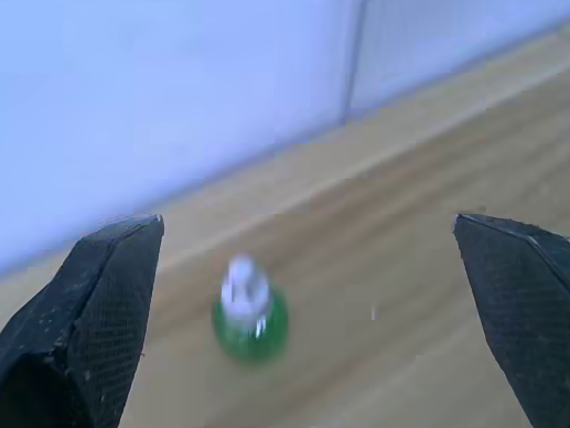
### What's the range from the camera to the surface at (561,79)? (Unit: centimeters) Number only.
42.7

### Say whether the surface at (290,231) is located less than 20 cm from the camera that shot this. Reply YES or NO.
NO.

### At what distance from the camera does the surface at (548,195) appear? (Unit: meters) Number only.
0.342

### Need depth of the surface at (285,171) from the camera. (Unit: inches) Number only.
14.4

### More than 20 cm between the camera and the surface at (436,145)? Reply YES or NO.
YES.

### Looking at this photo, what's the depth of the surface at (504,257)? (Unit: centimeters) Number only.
8.5

